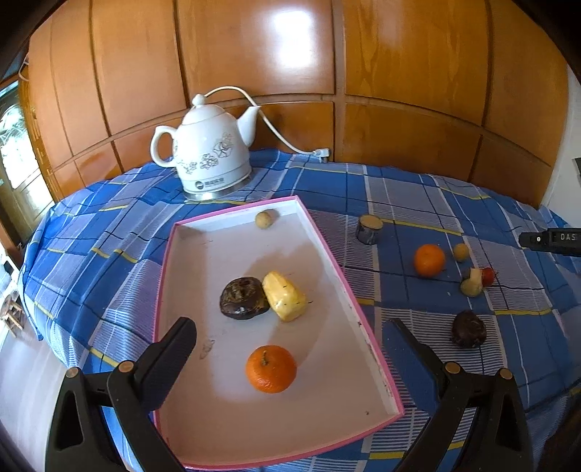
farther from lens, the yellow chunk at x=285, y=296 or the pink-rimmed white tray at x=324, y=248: the pink-rimmed white tray
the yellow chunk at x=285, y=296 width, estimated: 3.0cm
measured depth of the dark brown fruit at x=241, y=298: 19.9cm
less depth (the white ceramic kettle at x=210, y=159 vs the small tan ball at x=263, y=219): the small tan ball
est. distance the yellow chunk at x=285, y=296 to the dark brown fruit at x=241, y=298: 4.1cm
